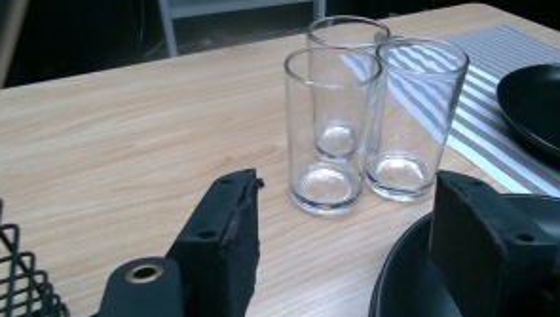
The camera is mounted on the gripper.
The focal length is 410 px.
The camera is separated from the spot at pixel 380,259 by 11in.
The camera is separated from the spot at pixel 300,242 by 11in.
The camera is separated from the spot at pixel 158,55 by 79in.
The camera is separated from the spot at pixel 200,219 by 3in.
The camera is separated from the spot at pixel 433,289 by 9in.
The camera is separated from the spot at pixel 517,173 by 13in.
